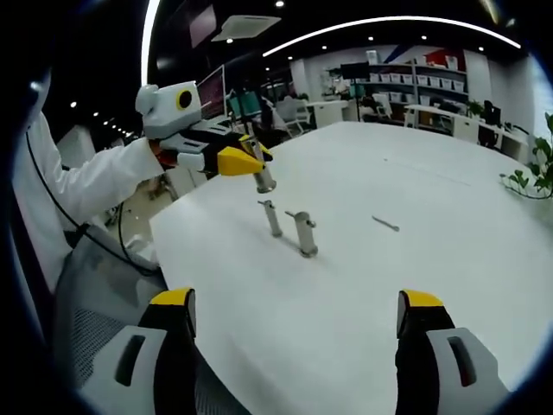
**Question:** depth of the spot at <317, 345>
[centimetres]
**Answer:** Approximately 15.0 cm.

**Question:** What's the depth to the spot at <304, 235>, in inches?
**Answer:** Approximately 9.1 in.

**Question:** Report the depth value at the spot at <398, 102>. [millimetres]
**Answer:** Approximately 3616 mm.

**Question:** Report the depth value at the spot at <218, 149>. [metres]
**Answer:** Approximately 0.178 m.

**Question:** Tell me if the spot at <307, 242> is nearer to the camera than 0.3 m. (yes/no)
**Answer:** Yes.

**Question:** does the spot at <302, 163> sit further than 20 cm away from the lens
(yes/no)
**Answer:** Yes.

